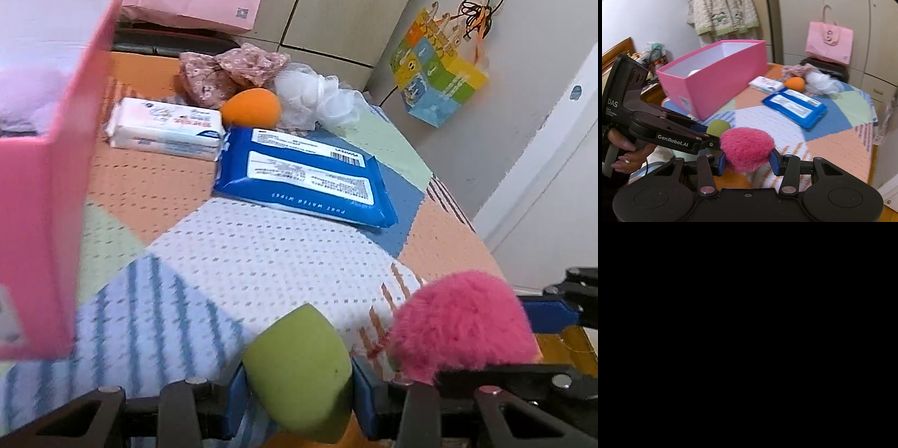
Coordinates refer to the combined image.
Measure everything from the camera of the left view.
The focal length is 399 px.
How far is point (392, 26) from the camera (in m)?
1.058
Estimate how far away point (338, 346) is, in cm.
13.4
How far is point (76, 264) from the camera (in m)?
0.165
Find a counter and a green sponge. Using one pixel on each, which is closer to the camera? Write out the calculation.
Counter: pixel (239, 273), depth ≈ 21.9 cm
Green sponge: pixel (300, 369), depth ≈ 12.8 cm
Comparison: 12.8 < 21.9
Answer: green sponge
